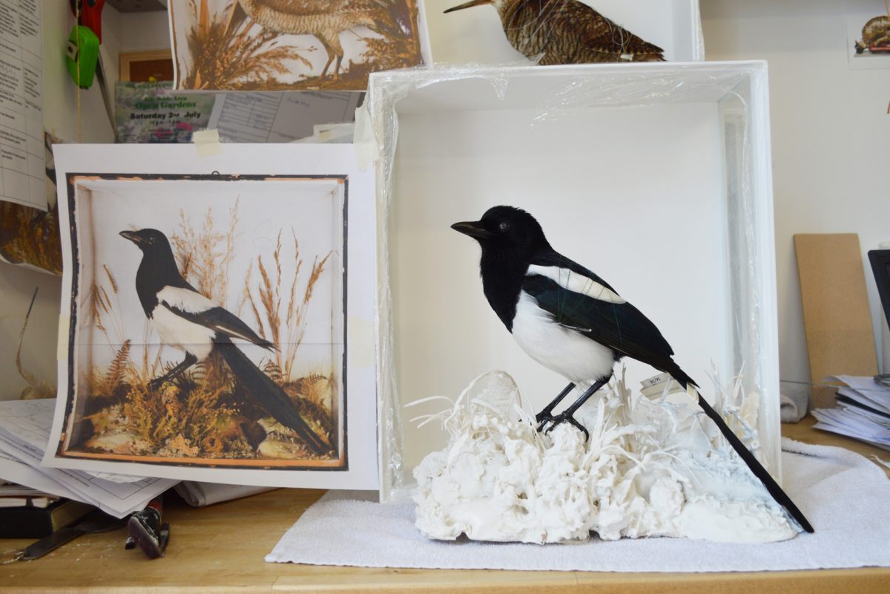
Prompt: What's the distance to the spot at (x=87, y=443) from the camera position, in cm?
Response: 79 cm

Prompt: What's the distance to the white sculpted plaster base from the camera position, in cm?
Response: 71 cm

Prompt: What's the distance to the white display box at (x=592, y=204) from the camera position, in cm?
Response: 89 cm

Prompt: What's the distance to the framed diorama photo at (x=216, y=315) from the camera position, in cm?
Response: 81 cm

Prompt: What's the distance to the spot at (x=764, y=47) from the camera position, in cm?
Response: 105 cm

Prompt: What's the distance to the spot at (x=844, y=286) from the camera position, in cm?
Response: 104 cm

